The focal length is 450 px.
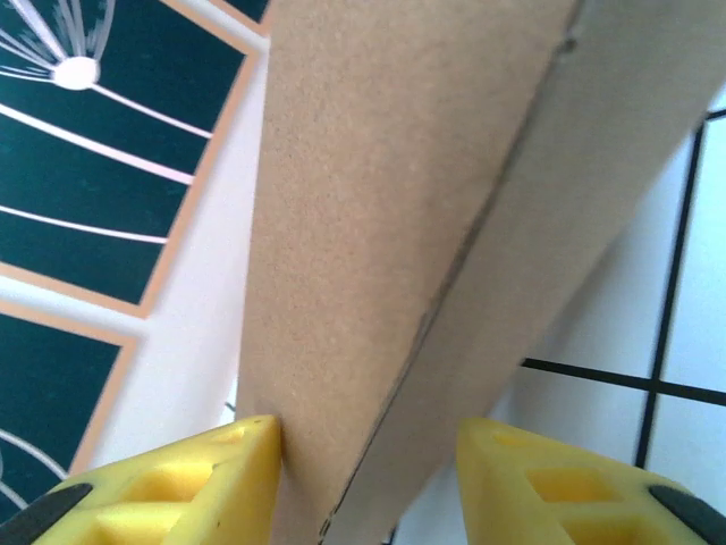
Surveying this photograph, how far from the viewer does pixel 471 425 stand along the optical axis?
0.079 m

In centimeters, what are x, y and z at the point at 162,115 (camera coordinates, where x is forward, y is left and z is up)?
(47.1, 21.0, 16.9)

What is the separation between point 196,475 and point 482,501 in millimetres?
46

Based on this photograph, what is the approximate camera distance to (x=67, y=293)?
428mm

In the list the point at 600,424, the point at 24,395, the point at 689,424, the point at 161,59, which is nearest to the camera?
the point at 689,424

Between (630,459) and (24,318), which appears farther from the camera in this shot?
(24,318)

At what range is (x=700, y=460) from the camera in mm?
126

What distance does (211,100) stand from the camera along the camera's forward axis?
19.52 inches

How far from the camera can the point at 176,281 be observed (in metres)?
0.476

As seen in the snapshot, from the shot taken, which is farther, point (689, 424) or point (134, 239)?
point (134, 239)

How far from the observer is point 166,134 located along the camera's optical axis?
473mm

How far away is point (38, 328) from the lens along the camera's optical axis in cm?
41.7

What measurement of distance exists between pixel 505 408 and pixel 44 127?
47.1 centimetres

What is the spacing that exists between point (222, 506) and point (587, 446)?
13.6cm

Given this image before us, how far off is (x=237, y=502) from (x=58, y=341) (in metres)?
0.449

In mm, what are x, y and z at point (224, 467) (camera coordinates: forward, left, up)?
(70, 21, -30)

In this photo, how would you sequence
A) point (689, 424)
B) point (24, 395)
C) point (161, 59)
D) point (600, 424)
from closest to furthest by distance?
1. point (689, 424)
2. point (600, 424)
3. point (24, 395)
4. point (161, 59)

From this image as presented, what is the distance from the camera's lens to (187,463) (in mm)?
70

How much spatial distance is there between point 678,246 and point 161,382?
46.4 centimetres

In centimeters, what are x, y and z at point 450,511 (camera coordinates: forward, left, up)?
(18.9, -3.8, -10.0)

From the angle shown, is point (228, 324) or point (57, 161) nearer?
point (57, 161)

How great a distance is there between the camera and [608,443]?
14.7 centimetres
